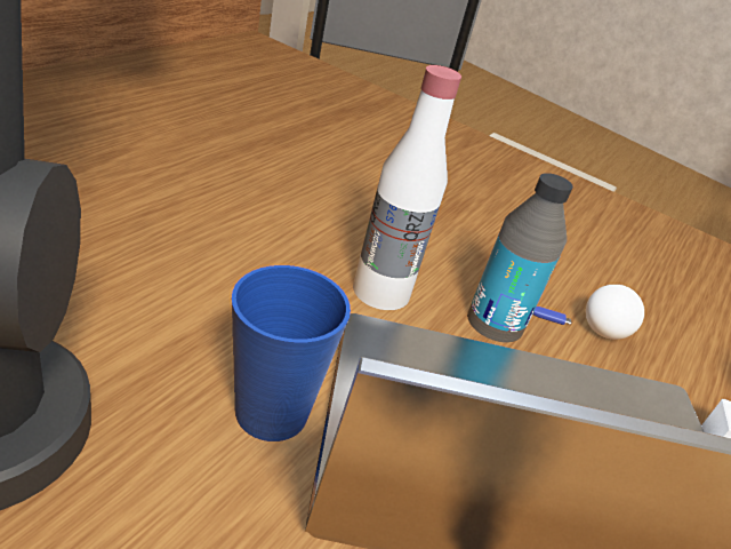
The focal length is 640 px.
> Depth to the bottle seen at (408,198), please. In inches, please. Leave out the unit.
22.1
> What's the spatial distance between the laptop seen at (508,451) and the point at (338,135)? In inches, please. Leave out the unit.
28.0
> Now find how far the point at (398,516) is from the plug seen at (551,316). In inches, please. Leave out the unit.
14.2
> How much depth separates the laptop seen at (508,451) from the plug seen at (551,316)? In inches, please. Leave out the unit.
14.9
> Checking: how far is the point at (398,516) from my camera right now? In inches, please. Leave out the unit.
14.8
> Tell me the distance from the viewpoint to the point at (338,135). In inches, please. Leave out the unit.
36.9
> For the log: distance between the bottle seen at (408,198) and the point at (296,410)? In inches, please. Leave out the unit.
8.3
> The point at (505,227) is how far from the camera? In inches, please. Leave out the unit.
23.0
